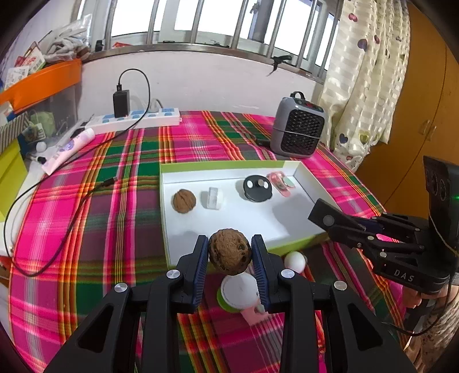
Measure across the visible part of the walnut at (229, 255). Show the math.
Real span ≈ 3.1 cm
Edge pixels: (229, 228), (229, 275)
Span in pixels = 275 - 228 = 47 px
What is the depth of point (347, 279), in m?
0.18
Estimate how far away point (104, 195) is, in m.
0.21
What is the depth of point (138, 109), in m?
0.48
